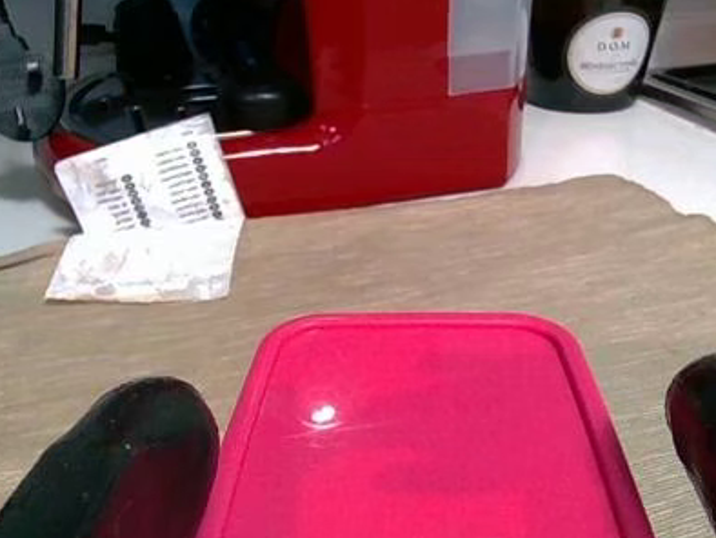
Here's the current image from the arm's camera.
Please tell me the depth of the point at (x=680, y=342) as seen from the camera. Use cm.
26cm
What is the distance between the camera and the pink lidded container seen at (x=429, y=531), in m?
0.09m
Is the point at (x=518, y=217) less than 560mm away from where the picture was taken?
Yes
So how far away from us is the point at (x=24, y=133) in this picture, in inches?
15in
